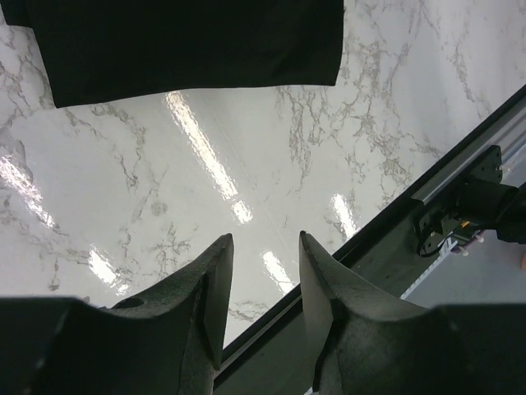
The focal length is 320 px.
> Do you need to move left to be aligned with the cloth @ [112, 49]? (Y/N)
Y
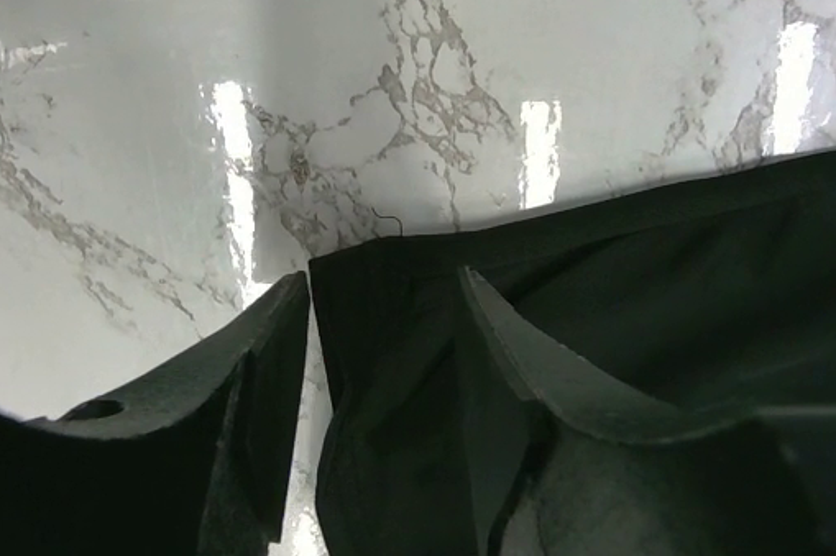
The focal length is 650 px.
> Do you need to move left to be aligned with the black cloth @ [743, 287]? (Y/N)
N
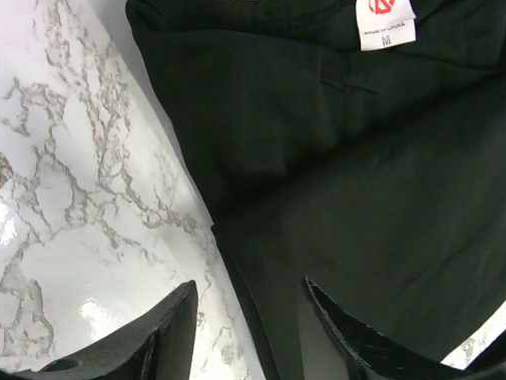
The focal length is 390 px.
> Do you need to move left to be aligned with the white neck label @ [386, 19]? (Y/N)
N
